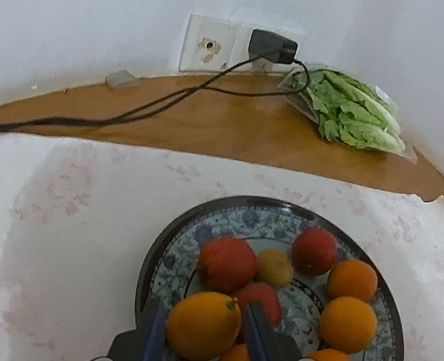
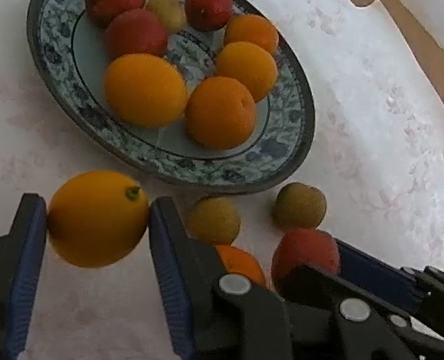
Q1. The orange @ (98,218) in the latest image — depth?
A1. Approximately 11.0 cm.

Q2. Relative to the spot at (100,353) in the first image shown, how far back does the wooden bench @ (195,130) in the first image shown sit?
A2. That's about 19.0 cm.

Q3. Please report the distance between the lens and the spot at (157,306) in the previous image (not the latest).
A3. I'd estimate 10.4 cm.

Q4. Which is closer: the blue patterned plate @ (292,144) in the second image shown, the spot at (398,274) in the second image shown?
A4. Looks like the spot at (398,274) in the second image shown.

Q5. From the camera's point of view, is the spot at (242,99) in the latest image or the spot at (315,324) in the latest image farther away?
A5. The spot at (242,99) in the latest image, by depth.

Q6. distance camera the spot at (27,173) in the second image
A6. About 15.1 cm.

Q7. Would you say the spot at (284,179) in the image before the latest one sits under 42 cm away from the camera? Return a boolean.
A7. True

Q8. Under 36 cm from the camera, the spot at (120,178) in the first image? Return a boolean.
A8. True

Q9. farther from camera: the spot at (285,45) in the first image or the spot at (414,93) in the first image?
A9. My answer is the spot at (414,93) in the first image.

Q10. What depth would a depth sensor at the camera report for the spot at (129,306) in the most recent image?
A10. It's roughly 15.1 cm from the lens.

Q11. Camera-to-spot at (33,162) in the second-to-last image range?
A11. Roughly 20.7 cm from the viewpoint.

